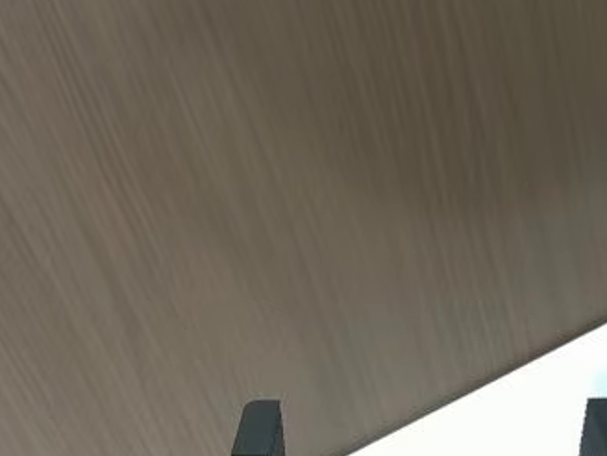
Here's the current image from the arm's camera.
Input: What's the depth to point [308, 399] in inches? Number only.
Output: 16.2
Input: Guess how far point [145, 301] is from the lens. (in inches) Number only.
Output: 14.7
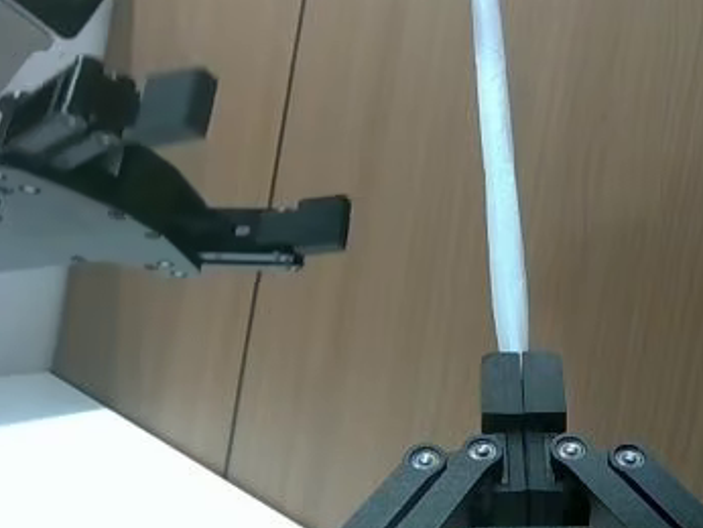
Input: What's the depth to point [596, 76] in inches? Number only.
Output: 21.0
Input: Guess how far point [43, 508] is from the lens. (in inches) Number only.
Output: 28.9
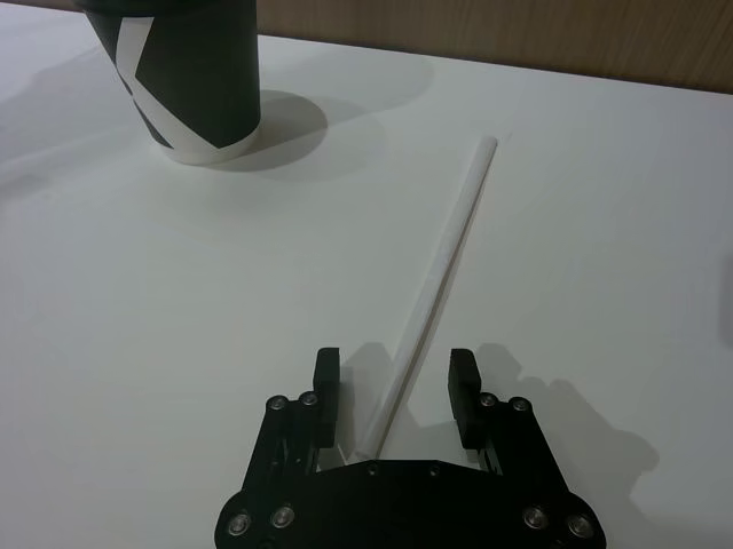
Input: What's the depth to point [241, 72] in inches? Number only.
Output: 9.2
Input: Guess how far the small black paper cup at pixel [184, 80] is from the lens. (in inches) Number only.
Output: 8.7
